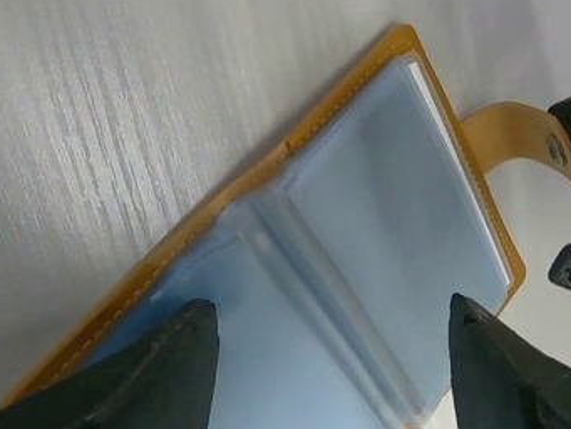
**Question:** Please report the distance between the lens and the spot at (303, 0).
**Answer:** 17.0 centimetres.

**Question:** Please report the distance between the lens and the spot at (143, 124).
**Answer:** 14.7 centimetres.

**Question:** Please report the distance between the lens and the spot at (456, 66).
**Answer:** 20.6 centimetres.

**Question:** Please report the distance between the lens and the spot at (82, 180).
**Answer:** 14.0 centimetres.

**Question:** Please report the distance between the lens and the spot at (536, 403).
**Answer:** 8.4 centimetres.

**Question:** Please report the distance between the lens and the spot at (290, 263).
**Answer:** 16.4 centimetres.

**Question:** Estimate the camera's range to the spot at (339, 10).
**Answer:** Estimated at 17.7 centimetres.

**Question:** Could you work out the distance between the spot at (536, 403) and the spot at (290, 263)?
**Answer:** roughly 8.7 centimetres

